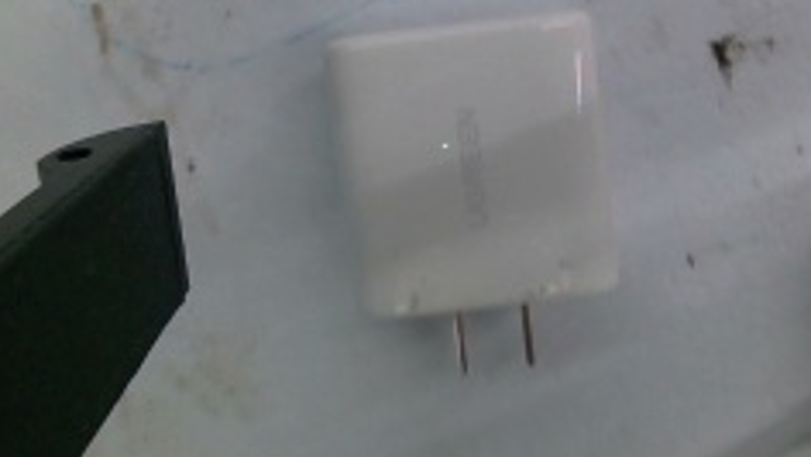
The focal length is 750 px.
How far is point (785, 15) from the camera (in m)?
0.151
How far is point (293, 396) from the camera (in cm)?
15.7
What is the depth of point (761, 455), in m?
0.157
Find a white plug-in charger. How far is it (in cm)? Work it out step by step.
Pixel: (469, 135)
Endpoints: (458, 24), (490, 308)
Size in the image = √((490 - 458)² + (308 - 24)²) = 286 px
True size ≈ 4.8 cm
Depth = focal length × true size / size in the image = 750 × 4.8 / 286 = 12.6 cm
